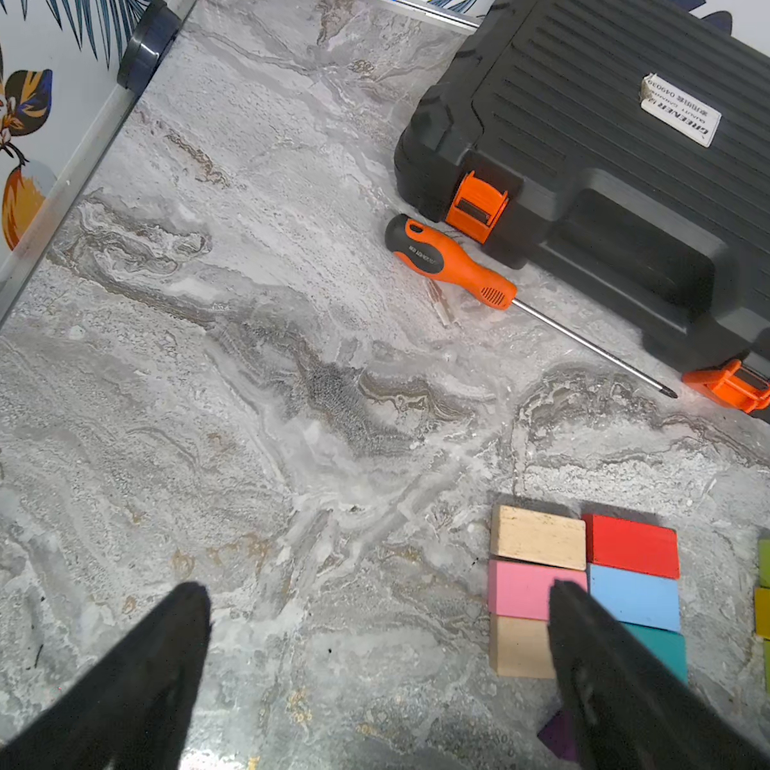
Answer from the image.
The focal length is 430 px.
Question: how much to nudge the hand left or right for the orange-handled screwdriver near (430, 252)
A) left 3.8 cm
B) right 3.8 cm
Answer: B

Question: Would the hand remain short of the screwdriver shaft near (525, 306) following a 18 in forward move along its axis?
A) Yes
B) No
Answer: B

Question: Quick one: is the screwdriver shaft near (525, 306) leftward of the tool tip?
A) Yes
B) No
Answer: B

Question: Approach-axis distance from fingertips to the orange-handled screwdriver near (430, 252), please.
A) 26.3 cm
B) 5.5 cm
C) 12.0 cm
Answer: A

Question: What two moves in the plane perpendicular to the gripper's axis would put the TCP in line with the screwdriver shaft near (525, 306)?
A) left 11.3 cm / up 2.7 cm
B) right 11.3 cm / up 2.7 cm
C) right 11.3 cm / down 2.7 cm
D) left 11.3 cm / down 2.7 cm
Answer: C

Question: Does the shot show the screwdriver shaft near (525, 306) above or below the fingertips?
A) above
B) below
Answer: A

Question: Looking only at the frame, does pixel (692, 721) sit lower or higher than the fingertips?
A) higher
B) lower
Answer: B

